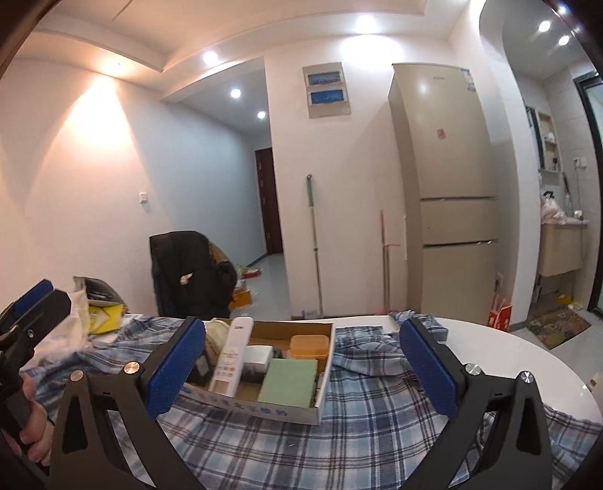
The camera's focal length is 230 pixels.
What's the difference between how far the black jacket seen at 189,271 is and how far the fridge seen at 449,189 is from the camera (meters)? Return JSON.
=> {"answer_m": 0.44}
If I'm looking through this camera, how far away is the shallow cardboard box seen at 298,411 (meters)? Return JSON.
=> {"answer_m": 0.21}
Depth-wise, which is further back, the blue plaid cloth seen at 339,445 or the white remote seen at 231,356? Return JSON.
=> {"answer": "white remote"}
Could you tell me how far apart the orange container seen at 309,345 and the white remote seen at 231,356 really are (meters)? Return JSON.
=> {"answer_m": 0.12}
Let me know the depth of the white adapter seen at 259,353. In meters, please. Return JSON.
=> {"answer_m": 0.32}
